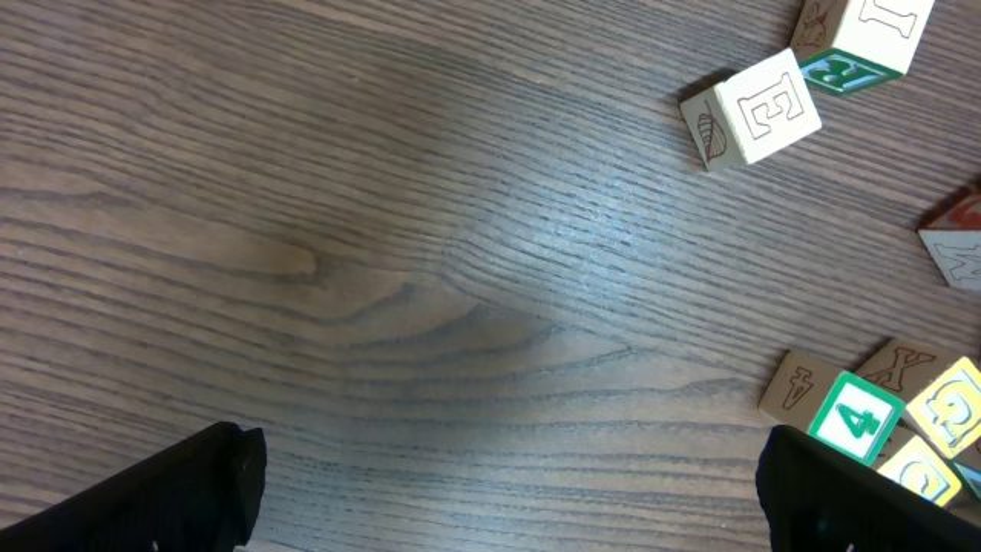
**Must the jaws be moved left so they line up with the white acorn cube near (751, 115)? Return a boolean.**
False

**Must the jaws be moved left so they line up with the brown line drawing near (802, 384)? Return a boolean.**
False

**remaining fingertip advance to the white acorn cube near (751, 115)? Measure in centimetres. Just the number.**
10.9

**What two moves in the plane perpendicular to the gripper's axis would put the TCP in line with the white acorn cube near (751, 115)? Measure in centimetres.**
right by 9.1 / up by 4.7

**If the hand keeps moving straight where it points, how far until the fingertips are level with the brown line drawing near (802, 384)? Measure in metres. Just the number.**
0.088

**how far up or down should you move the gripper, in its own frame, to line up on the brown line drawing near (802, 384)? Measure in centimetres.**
down by 5.2

